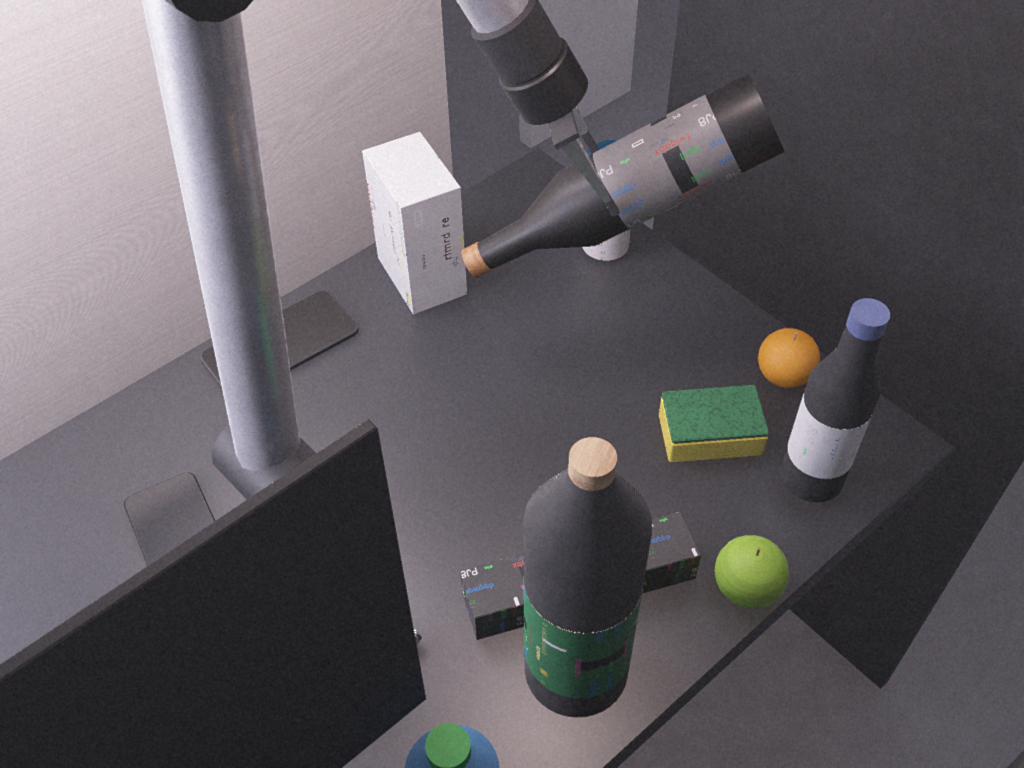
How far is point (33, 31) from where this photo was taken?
104.6 cm

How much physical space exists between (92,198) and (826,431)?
2.651 ft

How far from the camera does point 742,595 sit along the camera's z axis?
3.061 ft

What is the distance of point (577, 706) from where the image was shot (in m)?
0.888

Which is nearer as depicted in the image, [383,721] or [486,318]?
[383,721]

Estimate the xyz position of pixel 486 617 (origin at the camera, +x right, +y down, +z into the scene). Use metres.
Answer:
(-0.021, 0.195, 0.922)

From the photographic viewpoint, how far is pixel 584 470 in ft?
2.246

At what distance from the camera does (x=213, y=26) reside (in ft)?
1.882

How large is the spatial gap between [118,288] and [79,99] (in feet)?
0.834

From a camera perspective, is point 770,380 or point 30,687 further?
point 770,380

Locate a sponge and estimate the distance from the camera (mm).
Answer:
(713, 423), 1046 mm

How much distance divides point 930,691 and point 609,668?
1279 mm

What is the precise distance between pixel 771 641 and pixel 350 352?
113.7 centimetres

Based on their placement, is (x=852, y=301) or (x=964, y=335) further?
(x=852, y=301)

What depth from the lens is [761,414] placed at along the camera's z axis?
105.2 cm

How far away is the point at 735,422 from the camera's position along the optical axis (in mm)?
1047

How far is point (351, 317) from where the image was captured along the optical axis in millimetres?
1176

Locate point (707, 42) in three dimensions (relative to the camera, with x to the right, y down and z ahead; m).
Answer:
(0.248, -0.433, 1.398)
